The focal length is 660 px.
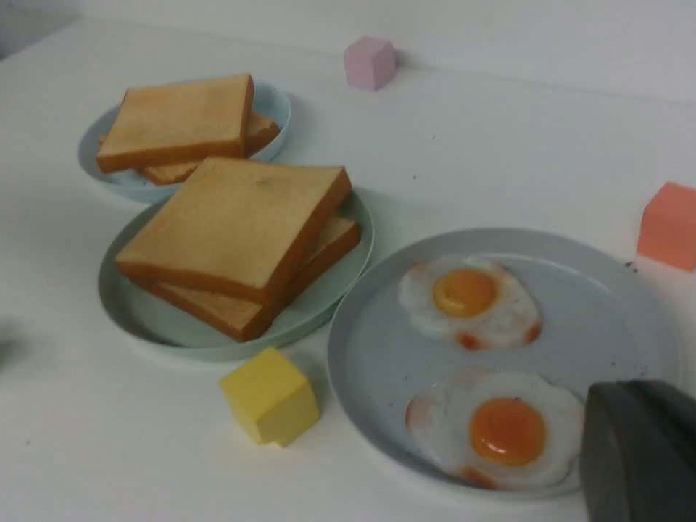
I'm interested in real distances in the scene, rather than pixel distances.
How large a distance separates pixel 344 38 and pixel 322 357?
409 mm

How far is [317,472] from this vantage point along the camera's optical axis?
33.6cm

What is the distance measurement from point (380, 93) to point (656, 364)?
14.73 inches

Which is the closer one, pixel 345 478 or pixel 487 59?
pixel 345 478

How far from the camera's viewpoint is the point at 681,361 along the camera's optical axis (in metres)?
0.335

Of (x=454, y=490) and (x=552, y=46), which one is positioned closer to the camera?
(x=454, y=490)

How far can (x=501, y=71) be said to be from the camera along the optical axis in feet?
1.998

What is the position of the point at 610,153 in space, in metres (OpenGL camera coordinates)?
(0.202, 0.083, -0.502)

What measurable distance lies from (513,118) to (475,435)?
321 millimetres

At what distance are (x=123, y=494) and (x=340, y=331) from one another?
14.3 centimetres

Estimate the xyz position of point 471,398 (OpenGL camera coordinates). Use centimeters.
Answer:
(6.5, -7.3, -34.5)

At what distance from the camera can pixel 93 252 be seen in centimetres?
50.1

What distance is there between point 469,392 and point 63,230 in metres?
0.353

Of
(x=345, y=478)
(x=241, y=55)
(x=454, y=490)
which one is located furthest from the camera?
(x=241, y=55)

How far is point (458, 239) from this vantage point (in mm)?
429

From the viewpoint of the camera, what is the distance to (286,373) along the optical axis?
1.117 feet

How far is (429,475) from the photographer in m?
0.303

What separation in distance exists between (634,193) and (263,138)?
0.974 feet

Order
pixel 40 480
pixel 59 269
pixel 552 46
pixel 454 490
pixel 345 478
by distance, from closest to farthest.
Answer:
pixel 454 490 → pixel 345 478 → pixel 40 480 → pixel 59 269 → pixel 552 46

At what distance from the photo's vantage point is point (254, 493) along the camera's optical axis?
13.09 inches

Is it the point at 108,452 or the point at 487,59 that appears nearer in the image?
the point at 108,452

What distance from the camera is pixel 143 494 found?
0.342 m

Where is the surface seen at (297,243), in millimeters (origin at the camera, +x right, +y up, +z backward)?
(-31, 11, -408)
